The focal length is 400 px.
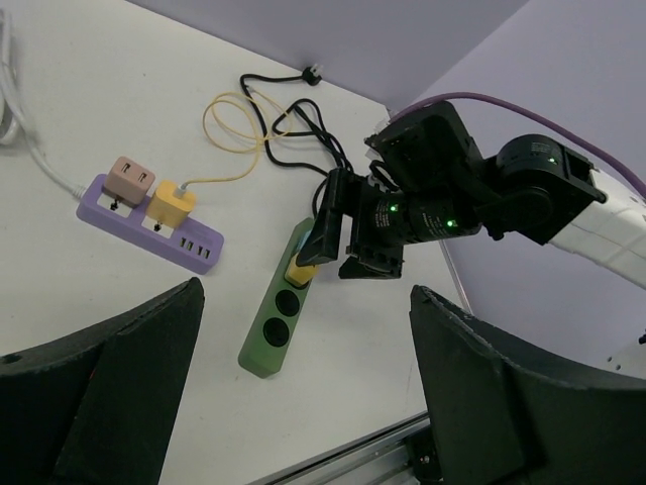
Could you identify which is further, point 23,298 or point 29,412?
point 23,298

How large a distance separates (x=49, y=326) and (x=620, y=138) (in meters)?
0.90

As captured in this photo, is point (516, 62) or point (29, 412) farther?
point (516, 62)

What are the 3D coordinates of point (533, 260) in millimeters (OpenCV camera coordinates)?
(436, 31, 807)

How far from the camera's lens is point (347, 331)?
0.60 m

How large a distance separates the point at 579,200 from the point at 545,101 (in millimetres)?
618

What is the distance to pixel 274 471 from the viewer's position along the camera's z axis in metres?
0.44

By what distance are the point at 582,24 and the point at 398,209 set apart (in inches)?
26.75

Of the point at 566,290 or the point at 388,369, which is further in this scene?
the point at 566,290

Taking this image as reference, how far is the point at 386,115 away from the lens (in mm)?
994

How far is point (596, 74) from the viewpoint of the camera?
2.395 feet

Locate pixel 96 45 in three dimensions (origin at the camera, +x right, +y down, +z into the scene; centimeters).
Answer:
(-31.0, -27.4, 53.8)

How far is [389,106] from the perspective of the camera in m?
1.03

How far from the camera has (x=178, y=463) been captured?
388 millimetres

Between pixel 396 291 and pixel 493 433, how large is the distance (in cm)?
64.7

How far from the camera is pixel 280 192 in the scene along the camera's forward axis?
63.9cm

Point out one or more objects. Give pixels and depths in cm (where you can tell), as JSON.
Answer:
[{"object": "yellow plug", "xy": [299, 271]}, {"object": "green power strip", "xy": [273, 325], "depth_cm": 48.9}, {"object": "purple power strip", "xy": [141, 231], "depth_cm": 43.7}]

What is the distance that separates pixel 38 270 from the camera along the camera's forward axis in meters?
0.38
